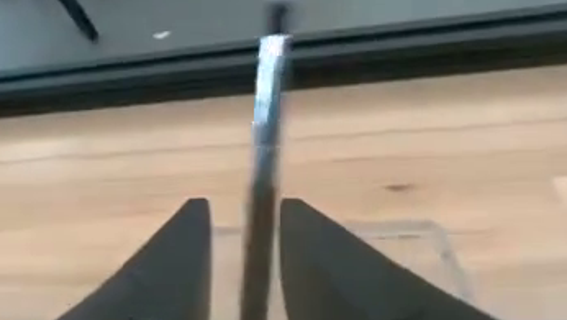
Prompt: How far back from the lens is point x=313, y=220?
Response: 9.5 cm.

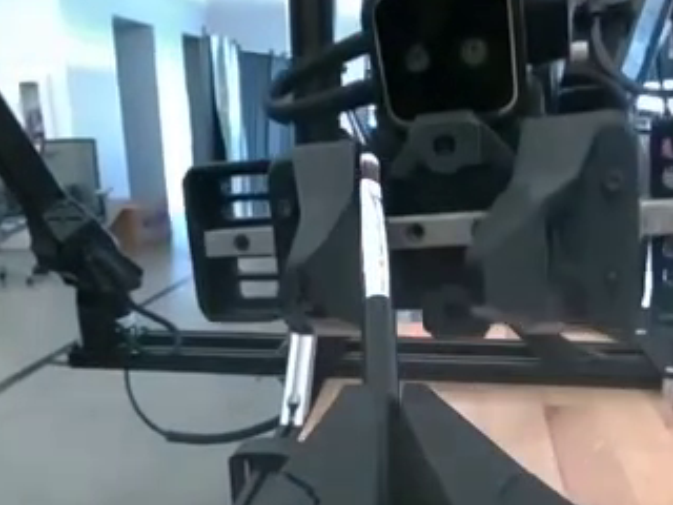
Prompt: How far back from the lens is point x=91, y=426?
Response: 242.1 cm.

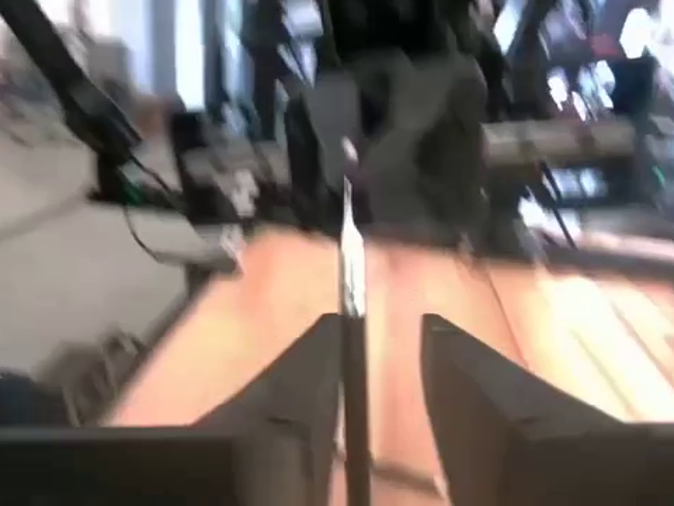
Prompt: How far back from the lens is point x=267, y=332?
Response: 43.9 cm.

